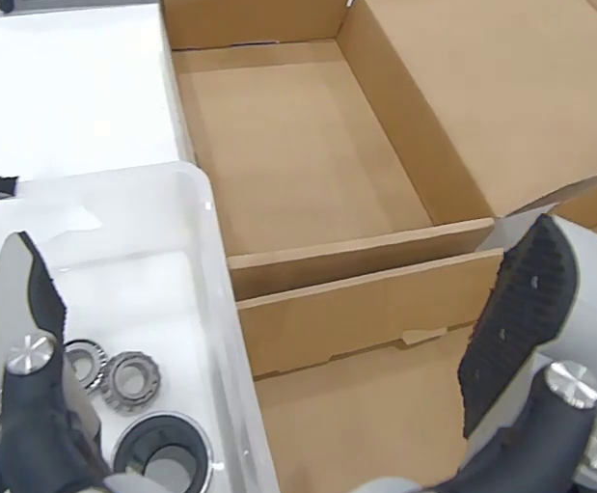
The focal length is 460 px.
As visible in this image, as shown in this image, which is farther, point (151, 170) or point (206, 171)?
point (206, 171)

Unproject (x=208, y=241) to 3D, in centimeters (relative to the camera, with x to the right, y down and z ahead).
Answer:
(-5.5, -0.3, 27.5)

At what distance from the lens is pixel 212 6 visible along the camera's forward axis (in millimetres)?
453

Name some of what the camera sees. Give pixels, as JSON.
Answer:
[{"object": "clear bin", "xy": [129, 241]}]

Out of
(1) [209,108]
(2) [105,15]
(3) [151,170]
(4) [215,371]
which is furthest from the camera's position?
(2) [105,15]

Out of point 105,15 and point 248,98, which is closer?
point 248,98

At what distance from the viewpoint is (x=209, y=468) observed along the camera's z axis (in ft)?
0.911

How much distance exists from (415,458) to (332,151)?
26.7 cm

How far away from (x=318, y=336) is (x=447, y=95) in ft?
0.795

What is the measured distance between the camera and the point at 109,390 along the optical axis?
0.302 m

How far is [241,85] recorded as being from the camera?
1.545 ft

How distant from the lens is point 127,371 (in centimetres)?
31.2

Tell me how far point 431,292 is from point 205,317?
16.4cm

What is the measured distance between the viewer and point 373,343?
1.132 ft

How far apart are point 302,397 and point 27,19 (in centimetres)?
50.8

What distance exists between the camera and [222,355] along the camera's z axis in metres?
0.305

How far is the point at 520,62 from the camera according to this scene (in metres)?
0.410

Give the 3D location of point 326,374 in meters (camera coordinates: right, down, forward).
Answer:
(0.018, 0.091, 0.339)
